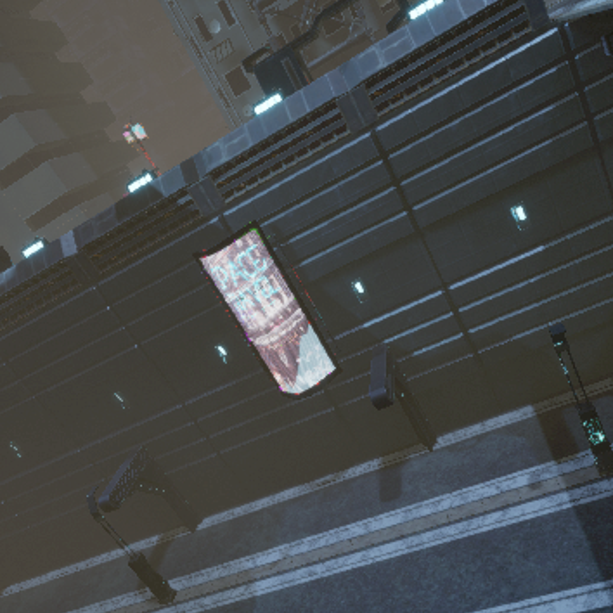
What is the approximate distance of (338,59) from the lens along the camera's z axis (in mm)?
31091

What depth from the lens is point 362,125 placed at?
18.8m

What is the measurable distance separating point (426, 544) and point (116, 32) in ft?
199

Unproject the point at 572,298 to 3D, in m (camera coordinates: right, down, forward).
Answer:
(9.39, -0.19, 19.55)

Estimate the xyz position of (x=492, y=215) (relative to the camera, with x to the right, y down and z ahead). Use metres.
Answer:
(6.31, -2.98, 19.11)

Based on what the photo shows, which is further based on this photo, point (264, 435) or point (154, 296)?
point (264, 435)

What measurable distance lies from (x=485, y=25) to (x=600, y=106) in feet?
13.8

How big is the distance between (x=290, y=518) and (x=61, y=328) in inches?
487

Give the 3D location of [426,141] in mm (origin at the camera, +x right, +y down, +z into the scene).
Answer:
(3856, -5176, 18350)

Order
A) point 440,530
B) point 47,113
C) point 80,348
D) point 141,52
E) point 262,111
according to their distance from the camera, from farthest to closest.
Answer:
point 141,52 → point 47,113 → point 80,348 → point 262,111 → point 440,530

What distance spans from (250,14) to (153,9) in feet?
122

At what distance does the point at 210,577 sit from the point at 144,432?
6.93m

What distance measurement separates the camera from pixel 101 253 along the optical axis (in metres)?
22.0

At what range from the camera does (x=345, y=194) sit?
19.3m

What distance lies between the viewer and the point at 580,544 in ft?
48.6

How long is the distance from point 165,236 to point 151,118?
155 feet

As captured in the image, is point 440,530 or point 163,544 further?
point 163,544

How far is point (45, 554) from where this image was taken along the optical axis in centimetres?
2886

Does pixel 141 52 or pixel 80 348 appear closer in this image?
pixel 80 348

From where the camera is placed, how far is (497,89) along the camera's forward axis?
57.5 ft

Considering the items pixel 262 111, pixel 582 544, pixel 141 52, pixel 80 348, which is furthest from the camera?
pixel 141 52

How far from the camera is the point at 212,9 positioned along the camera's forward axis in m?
31.1

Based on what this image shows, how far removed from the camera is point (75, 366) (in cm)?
2359
